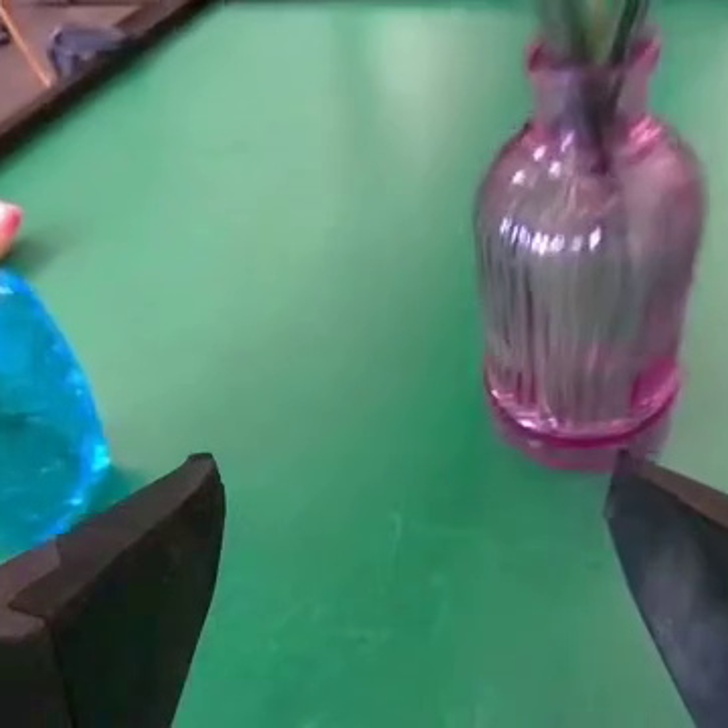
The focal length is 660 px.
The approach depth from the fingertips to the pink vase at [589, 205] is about 6.3cm.
